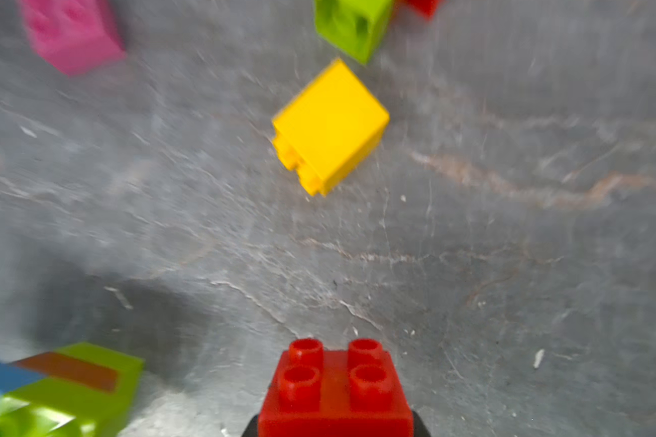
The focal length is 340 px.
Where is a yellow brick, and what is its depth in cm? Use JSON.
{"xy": [330, 126], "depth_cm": 14.1}
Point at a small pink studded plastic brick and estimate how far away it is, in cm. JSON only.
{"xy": [66, 13], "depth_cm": 15.3}
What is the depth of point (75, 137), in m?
0.170
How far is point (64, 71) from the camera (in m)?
0.170
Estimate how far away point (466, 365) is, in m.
0.164
